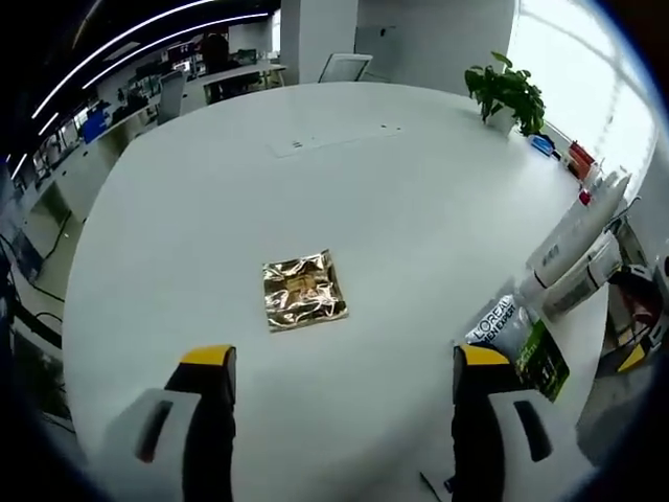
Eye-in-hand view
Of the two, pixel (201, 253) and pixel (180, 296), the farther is pixel (201, 253).
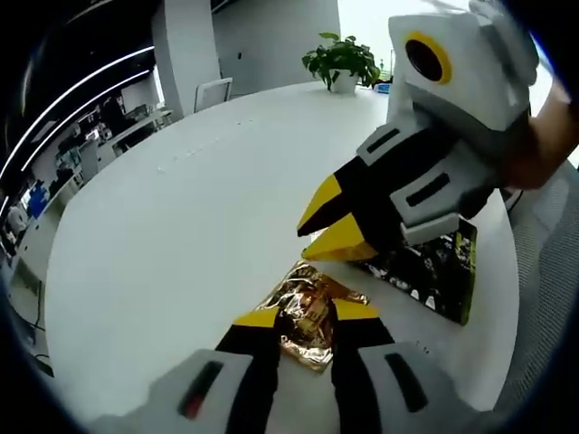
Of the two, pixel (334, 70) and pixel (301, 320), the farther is pixel (334, 70).
